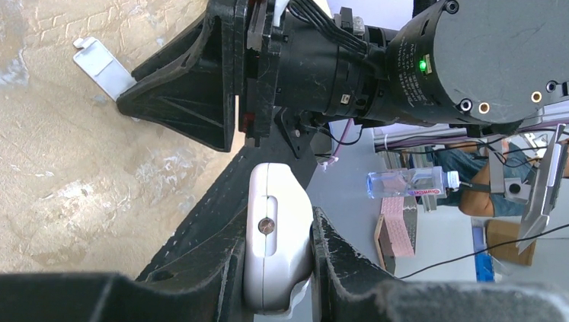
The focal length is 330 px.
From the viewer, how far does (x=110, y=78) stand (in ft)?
0.74

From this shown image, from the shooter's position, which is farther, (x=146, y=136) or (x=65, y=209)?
(x=146, y=136)

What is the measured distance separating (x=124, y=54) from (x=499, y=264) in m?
3.24

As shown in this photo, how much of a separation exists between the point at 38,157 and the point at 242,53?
12.9cm

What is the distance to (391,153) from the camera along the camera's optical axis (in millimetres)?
849

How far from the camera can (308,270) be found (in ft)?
0.35

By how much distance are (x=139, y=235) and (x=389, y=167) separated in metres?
0.75

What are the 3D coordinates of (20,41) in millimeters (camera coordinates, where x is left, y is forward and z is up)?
(144, 185, 65)

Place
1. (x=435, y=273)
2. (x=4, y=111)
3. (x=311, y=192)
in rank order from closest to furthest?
(x=4, y=111) < (x=311, y=192) < (x=435, y=273)

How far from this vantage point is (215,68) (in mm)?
178

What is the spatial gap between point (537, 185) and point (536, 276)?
8.493 feet

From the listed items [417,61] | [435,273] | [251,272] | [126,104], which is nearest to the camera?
[251,272]

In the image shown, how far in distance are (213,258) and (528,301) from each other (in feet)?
0.24

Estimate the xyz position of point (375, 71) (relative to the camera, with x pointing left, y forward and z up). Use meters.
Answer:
(-0.050, 0.176, 0.049)

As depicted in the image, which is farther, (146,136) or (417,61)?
(146,136)

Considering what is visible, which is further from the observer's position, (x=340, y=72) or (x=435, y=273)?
(x=435, y=273)

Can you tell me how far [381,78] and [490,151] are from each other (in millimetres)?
699

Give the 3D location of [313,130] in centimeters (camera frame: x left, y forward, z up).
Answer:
(-4.4, 48.5, 4.5)

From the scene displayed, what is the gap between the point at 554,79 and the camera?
11.7cm

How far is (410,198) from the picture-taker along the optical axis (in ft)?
2.85

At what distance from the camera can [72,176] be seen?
0.20m

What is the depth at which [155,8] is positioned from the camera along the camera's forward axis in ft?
0.87

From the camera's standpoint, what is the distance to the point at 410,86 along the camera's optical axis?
0.14 metres
